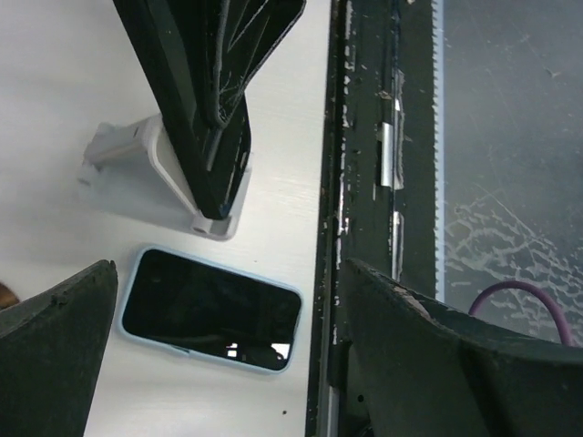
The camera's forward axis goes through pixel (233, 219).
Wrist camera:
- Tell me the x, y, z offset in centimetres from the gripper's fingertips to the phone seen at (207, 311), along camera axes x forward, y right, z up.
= (17.0, -2.0, -5.6)
